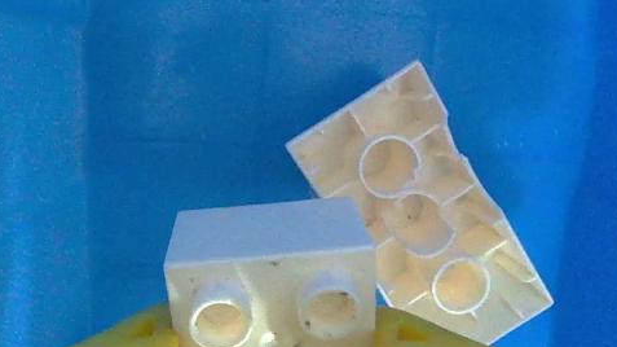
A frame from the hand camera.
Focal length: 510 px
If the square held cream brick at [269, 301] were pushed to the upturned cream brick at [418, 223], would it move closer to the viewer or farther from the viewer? farther
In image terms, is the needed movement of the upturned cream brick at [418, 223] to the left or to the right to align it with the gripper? left
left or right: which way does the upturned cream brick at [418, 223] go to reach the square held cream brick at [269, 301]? left
